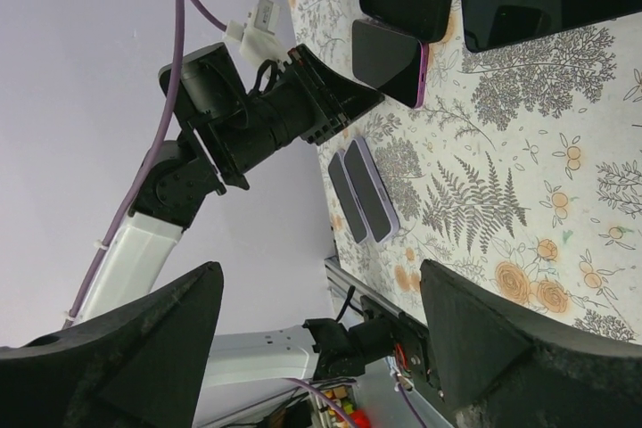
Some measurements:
Prompt: How far do I shift left or right to line up with the black phone at (407,18)? Roughly is fine. Tell me briefly.
Response: Estimate: 84 mm right.

Prompt: Looking down the gripper's axis, how far ahead of the tips is the black phone at (407,18)? Roughly is fine. Tell me briefly.
Response: Estimated 317 mm.

